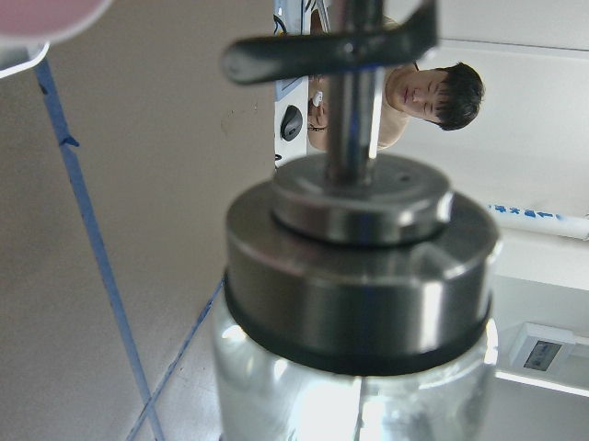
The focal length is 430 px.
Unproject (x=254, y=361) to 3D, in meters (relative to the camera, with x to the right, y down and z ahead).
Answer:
(-0.023, 0.079, 0.236)

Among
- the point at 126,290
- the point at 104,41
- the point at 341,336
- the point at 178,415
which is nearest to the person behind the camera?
the point at 341,336

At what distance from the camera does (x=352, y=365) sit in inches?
8.05

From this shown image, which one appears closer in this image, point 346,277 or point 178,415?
point 346,277

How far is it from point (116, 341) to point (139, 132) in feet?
0.520

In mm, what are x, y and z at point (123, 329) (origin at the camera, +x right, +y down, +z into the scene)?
(-134, 86, 331)

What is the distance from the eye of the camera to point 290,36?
0.587 feet

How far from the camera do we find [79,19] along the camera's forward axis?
0.252 ft

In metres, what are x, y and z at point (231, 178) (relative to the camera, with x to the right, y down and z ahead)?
(-0.077, -0.048, 0.508)

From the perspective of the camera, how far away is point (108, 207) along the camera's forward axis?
288 millimetres

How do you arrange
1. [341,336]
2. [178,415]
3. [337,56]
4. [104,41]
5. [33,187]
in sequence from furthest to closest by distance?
[178,415] > [104,41] > [33,187] > [341,336] > [337,56]

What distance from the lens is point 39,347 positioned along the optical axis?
0.246 meters

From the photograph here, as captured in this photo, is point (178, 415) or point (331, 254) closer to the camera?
point (331, 254)

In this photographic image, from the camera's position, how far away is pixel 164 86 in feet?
1.089

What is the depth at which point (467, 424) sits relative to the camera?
274 millimetres

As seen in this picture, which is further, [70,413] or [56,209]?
[70,413]

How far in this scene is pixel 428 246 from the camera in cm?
22.5

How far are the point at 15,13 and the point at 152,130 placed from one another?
10.42 inches

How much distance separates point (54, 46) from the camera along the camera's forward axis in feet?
0.733

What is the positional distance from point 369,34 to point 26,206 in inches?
7.51

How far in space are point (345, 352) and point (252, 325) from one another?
5.3cm

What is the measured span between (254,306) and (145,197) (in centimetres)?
15.9

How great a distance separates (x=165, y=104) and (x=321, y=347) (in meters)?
0.234
